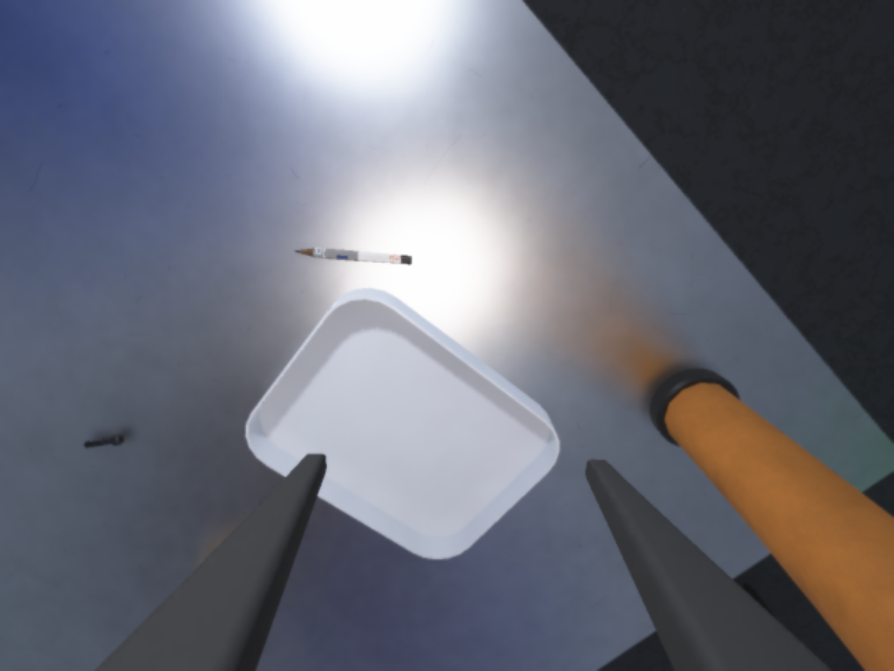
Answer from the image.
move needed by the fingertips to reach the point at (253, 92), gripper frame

16.3 centimetres to the left, 15.6 centimetres up, 30.5 centimetres forward

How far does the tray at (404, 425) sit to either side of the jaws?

4.5 centimetres to the left

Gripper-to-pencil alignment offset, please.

8.2 centimetres to the left, 1.7 centimetres up

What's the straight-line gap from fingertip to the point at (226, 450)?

44.0 centimetres

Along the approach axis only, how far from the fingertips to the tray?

29.8 centimetres

